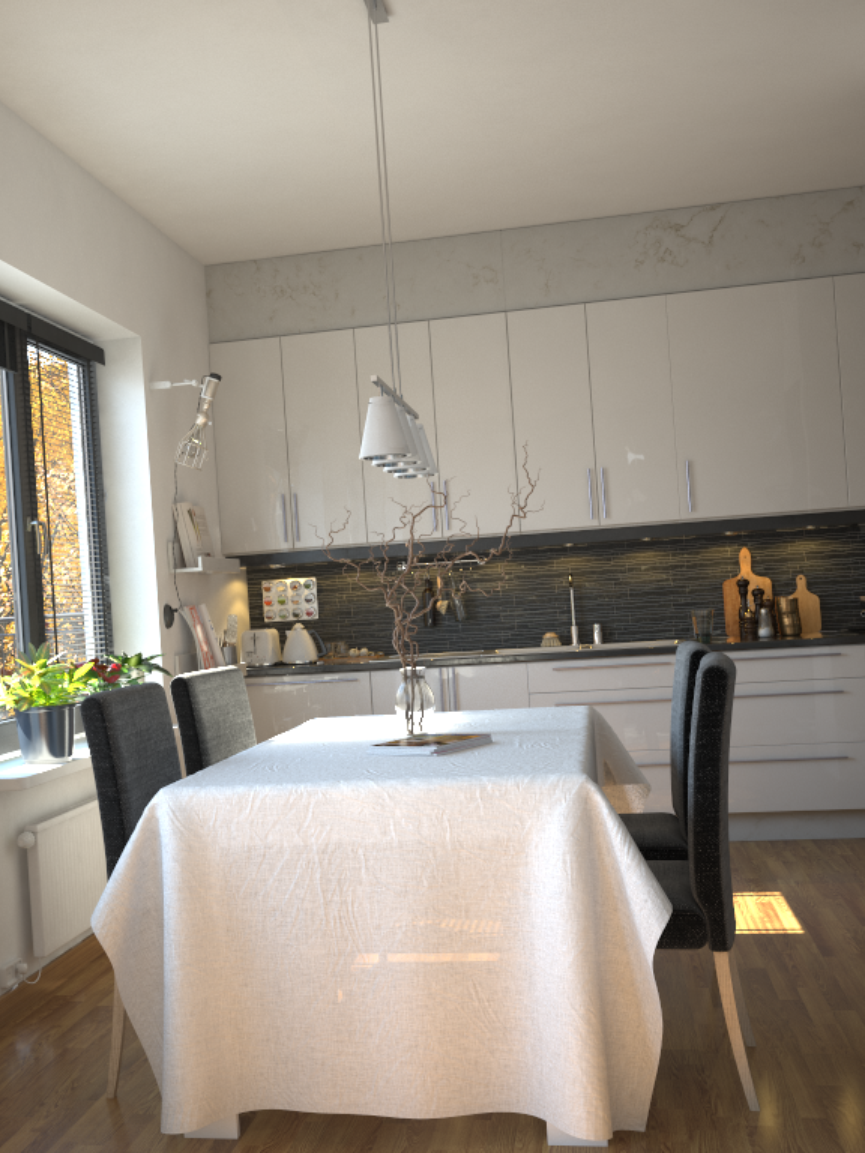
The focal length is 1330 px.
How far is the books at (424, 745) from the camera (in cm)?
332.3
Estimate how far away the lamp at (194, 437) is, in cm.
546.9
